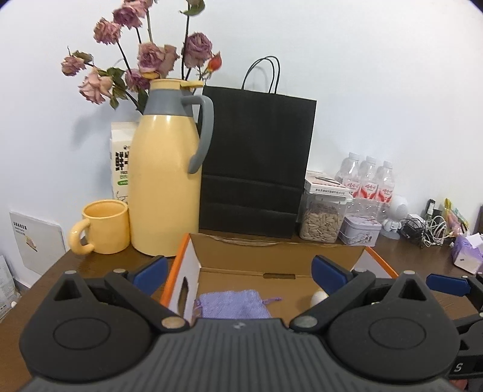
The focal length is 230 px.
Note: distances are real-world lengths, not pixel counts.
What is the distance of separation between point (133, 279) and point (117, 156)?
39.7 cm

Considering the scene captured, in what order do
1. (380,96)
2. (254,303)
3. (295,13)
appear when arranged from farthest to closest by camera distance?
(380,96) > (295,13) > (254,303)

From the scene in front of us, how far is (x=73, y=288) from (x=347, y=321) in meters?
0.11

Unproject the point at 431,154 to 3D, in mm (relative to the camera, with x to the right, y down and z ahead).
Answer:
(685, -168, 576)

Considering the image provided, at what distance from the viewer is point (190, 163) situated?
34.9 cm

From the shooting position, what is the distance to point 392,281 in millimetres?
81

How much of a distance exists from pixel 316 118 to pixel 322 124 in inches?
0.97

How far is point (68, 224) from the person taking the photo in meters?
0.67

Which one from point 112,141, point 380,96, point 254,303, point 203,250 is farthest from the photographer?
point 380,96

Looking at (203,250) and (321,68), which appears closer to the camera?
(203,250)

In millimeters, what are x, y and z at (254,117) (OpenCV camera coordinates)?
(30, -181, 467)

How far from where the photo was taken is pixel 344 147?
58.4cm

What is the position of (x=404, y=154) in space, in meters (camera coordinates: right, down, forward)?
(0.537, -0.155, 0.582)

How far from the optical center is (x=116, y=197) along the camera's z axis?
43.8 cm

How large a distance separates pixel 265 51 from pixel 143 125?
0.39 metres

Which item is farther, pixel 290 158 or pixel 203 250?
pixel 290 158

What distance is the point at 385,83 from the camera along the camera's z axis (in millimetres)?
514

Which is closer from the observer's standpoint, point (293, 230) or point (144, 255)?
point (144, 255)

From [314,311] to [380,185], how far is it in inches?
25.27

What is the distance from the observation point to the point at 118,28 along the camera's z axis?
1.055 ft

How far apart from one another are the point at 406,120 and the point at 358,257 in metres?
0.51

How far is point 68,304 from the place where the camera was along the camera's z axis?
55mm

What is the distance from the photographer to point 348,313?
0.06 metres
